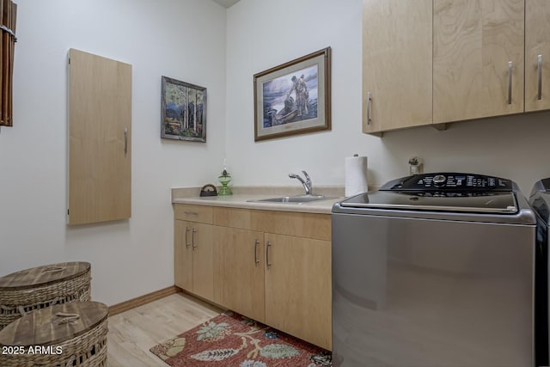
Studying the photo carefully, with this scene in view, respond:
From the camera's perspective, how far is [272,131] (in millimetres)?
2555

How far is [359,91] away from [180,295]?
2.28 m

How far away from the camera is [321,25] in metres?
2.20

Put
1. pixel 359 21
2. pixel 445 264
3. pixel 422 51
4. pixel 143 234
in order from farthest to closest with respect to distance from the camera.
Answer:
pixel 143 234 > pixel 359 21 > pixel 422 51 > pixel 445 264

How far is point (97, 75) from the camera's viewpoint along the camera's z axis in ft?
6.67

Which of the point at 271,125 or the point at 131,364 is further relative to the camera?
the point at 271,125

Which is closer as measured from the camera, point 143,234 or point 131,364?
point 131,364

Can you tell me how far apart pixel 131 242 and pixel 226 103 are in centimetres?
167

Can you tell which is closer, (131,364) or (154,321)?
(131,364)

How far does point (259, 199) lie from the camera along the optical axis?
2.20 meters

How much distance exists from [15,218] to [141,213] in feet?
2.56

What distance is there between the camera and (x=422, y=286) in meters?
1.00

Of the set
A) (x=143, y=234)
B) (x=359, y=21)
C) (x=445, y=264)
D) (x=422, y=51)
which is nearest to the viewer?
(x=445, y=264)

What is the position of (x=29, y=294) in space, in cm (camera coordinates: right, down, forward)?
(-123, 56, 139)

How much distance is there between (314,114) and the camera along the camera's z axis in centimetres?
226

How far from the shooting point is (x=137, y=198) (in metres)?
2.31

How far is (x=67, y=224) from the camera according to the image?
1944 millimetres

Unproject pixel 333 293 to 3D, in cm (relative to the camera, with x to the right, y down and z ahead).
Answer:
(27, 50, 126)

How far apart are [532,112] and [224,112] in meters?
2.50

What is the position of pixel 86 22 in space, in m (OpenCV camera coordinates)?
(-1.38, -1.17, 2.02)

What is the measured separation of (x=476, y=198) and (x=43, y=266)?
2314mm

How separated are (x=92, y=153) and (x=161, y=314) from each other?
1319 millimetres

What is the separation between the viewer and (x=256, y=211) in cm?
184
